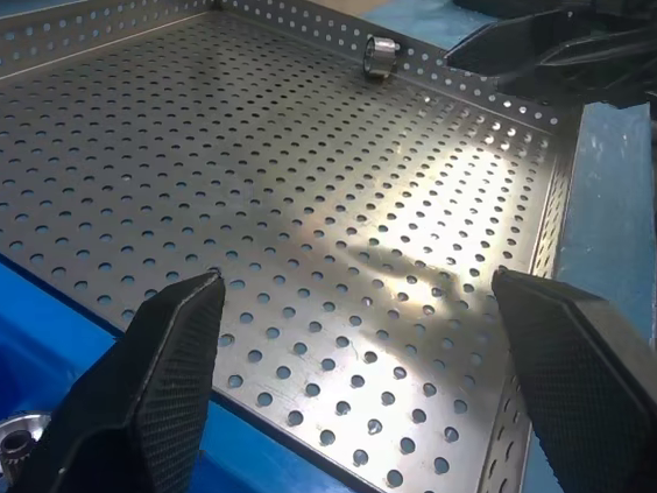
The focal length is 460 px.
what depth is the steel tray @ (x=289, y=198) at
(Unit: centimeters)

28.6 cm

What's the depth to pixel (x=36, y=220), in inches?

9.4 in

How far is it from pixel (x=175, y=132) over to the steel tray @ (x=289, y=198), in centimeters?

10.9 cm

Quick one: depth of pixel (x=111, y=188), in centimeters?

26.9 cm

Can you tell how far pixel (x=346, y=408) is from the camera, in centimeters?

19.4 cm

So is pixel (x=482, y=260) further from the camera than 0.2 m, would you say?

Yes

